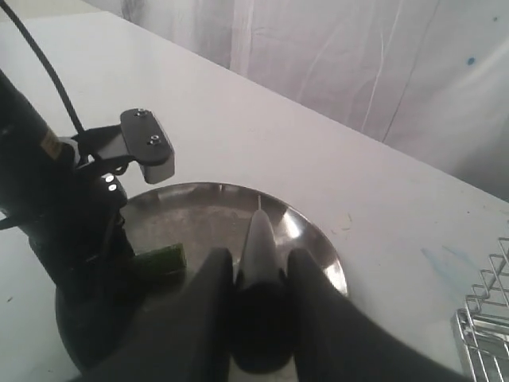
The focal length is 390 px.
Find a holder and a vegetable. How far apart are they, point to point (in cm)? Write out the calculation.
Holder: at (485, 335), depth ≈ 38.5 cm
Vegetable: at (163, 261), depth ≈ 35.8 cm
Gap across the image ≈ 31.8 cm
Depth gap = 38.5 - 35.8 = 2.7 cm
Distance = √(gap across the image² + depth gap²) = √(31.8² + 2.7²) = 31.9 cm
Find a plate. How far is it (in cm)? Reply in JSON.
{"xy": [207, 210], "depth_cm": 44.4}
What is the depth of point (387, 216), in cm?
50.8
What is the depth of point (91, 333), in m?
0.30
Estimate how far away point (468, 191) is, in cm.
58.7
